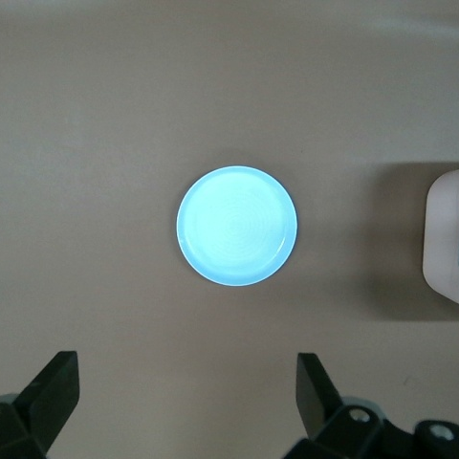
1. I need to point straight at the pale blue plate at (236, 214). How much left/right, how much up/down? Round it. Write numbers in words.
five centimetres right, five centimetres up
2. How far is the pale blue plate at (236, 214) in front of your fingers, counting only the gripper's forward direction? Round it. Write numbers in words.
forty-three centimetres
